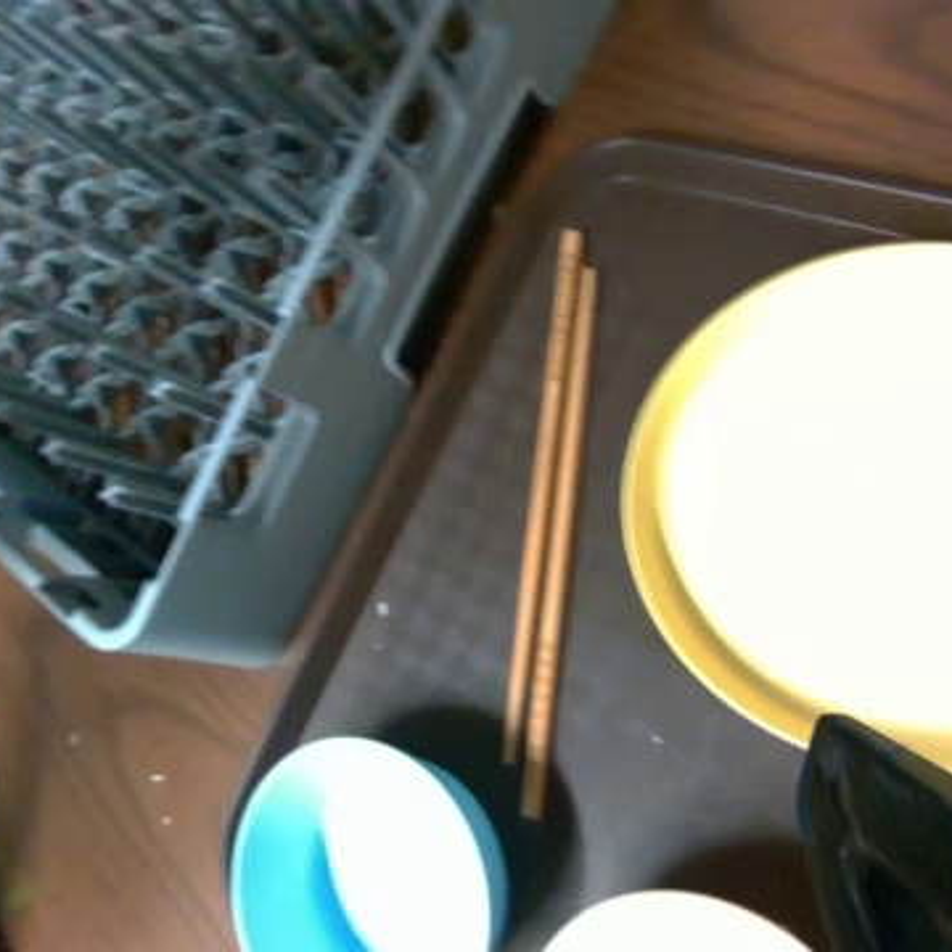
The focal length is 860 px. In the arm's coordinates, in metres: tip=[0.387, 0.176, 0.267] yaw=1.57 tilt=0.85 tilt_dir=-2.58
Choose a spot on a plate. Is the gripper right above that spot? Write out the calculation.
Plate: at (932, 458)
Spot straight below the gripper: (756, 728)
Gap right in the image ≈ 0.068 m
Gap up in the image ≈ 0.095 m
Image right, in the arm's axes = (cos(yaw), sin(yaw)) = (cos(1.57), sin(1.57)) = (0.001, 1.000)
Image up, in the arm's axes = (-sin(yaw), cos(yaw)) = (-1.000, 0.001)
Move = gap right × image right + gap up × image up = 0.068 × (0.001, 1.000) + 0.095 × (-1.000, 0.001) = (-0.095, 0.068) m
New position = tip + move = (0.387, 0.176) + (-0.095, 0.068) = (0.292, 0.244) m
Length of the move = √((-0.095)² + 0.068²) = 0.117 m
Lined up (within 0.02 m)? 0.117 ≥ 0.02, so no
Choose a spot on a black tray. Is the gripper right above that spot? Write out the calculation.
Black tray: at (696, 215)
Spot straight below the gripper: (756, 728)
Gap right in the image ≈ -0.003 m
Gap up in the image ≈ 0.215 m
Image right, in the arm's axes = (cos(yaw), sin(yaw)) = (cos(1.57), sin(1.57)) = (0.001, 1.000)
Image up, in the arm's axes = (-sin(yaw), cos(yaw)) = (-1.000, 0.001)
Move = gap right × image right + gap up × image up = -0.003 × (0.001, 1.000) + 0.215 × (-1.000, 0.001) = (-0.215, -0.003) m
New position = tip + move = (0.387, 0.176) + (-0.215, -0.003) = (0.172, 0.173) m
Length of the move = √((-0.215)² + (-0.003)²) = 0.215 m
Lined up (within 0.02 m)? 0.215 ≥ 0.02, so no
